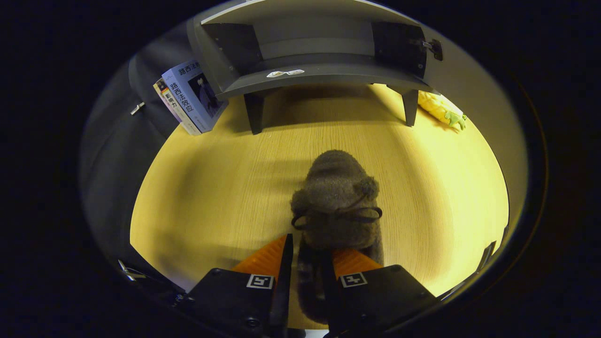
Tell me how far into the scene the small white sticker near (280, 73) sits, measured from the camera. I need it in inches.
Roughly 7 inches.
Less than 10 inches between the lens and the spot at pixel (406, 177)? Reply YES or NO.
YES.
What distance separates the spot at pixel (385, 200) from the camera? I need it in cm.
Roughly 18 centimetres.
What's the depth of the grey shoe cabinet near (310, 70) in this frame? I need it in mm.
Roughly 177 millimetres.
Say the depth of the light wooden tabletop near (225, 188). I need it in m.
Roughly 0.22 metres.
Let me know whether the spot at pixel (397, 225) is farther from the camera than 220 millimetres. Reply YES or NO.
NO.
